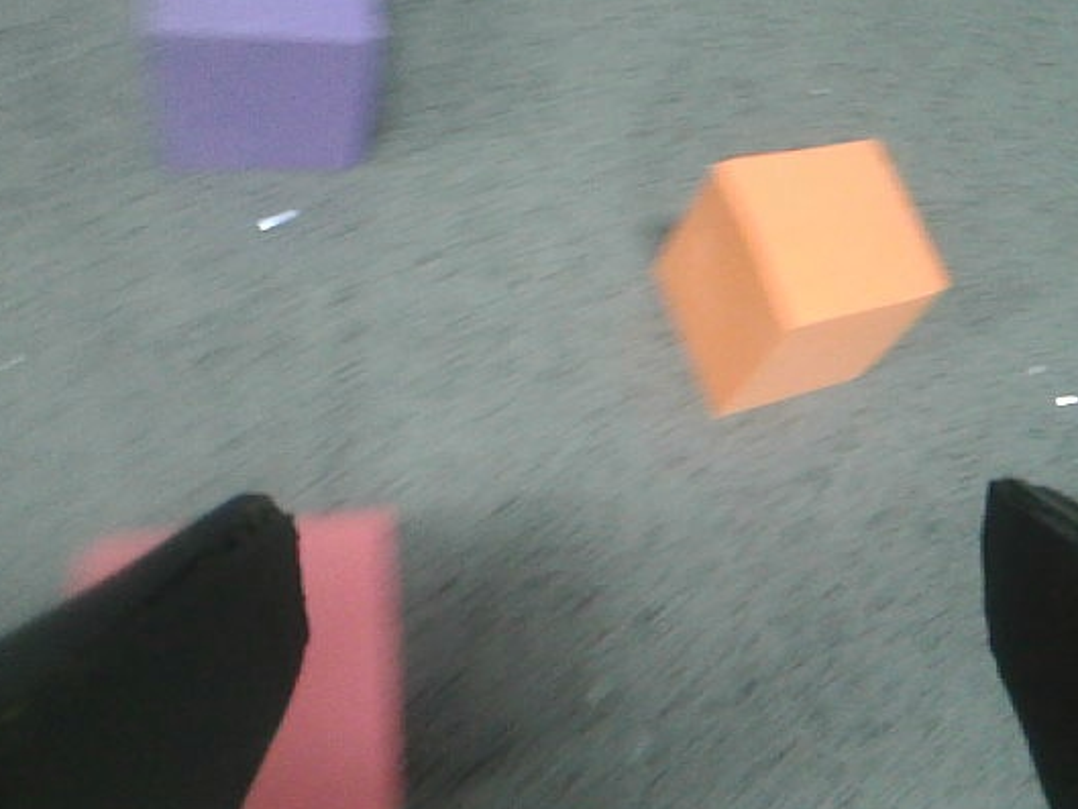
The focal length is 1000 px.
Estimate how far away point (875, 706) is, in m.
0.298
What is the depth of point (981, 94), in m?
0.455
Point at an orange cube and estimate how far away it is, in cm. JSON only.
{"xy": [801, 274], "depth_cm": 29.2}
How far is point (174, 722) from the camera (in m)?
0.078
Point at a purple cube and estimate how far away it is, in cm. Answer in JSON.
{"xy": [261, 49], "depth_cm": 28.4}
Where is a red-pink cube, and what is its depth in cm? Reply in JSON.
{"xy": [335, 681], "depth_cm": 20.2}
